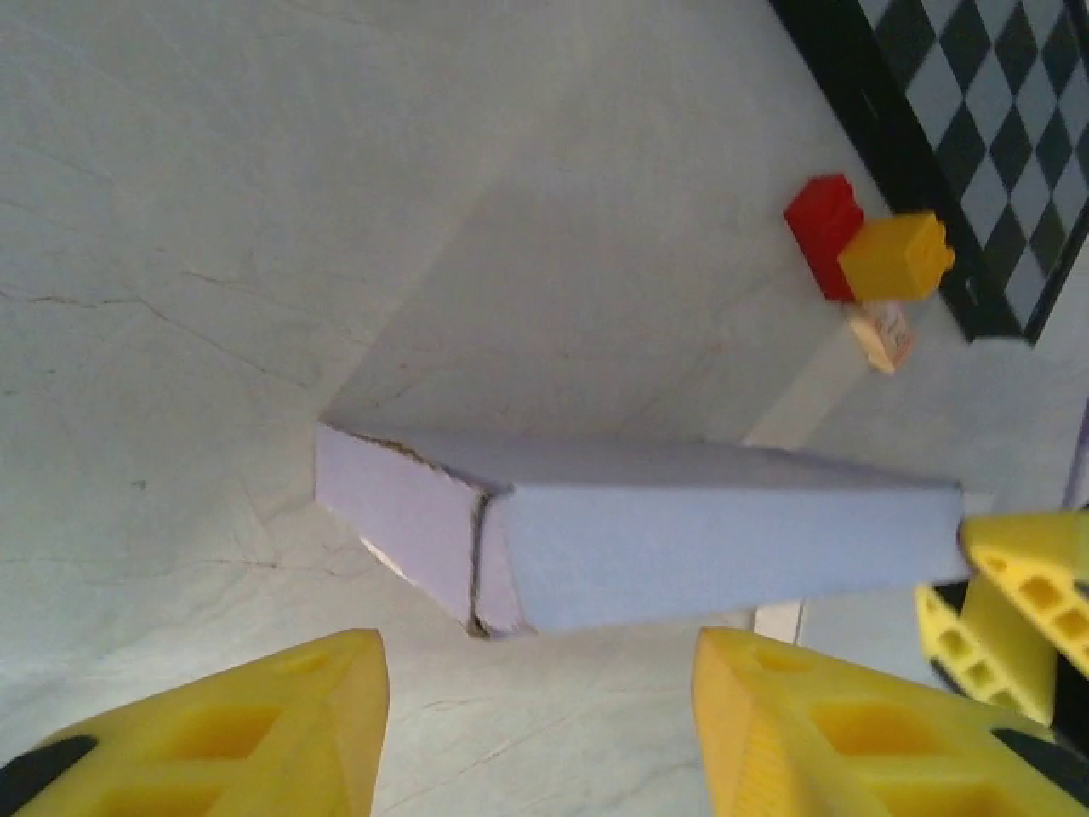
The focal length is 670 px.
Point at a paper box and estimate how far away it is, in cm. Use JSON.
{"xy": [531, 535], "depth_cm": 13.7}
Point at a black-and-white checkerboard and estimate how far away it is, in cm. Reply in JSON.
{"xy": [992, 77], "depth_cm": 37.9}
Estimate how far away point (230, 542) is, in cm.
23.7
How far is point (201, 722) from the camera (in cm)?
7.0
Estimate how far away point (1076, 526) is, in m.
0.216
